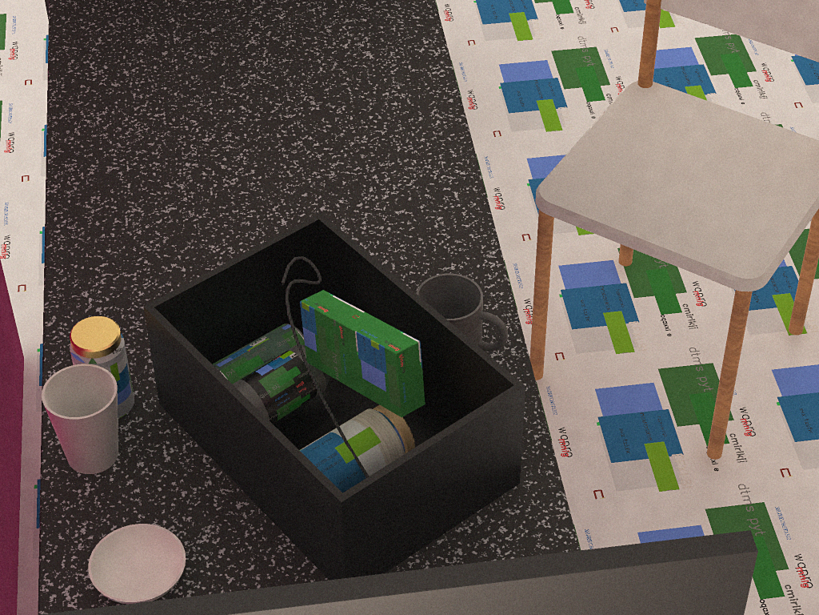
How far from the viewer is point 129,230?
234.7 cm

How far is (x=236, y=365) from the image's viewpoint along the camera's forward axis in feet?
6.785

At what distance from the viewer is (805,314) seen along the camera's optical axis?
3353mm

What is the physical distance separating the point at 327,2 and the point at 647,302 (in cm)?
106.6

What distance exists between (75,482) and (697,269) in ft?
4.118

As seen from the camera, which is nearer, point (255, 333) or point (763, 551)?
point (255, 333)

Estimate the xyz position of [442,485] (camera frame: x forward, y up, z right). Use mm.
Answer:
(1906, -199, 37)

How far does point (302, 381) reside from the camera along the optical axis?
2029 mm

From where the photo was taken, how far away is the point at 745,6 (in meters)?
2.989

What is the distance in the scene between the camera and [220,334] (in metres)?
2.104

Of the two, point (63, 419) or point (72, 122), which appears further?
point (72, 122)

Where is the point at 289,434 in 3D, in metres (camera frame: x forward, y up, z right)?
(2.076, -0.154, -0.146)

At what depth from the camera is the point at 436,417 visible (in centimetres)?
209.4

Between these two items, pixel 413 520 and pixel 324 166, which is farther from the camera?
pixel 324 166

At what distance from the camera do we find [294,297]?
2.160 meters

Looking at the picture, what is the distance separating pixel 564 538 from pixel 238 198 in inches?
28.75

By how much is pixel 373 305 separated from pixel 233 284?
0.173 meters

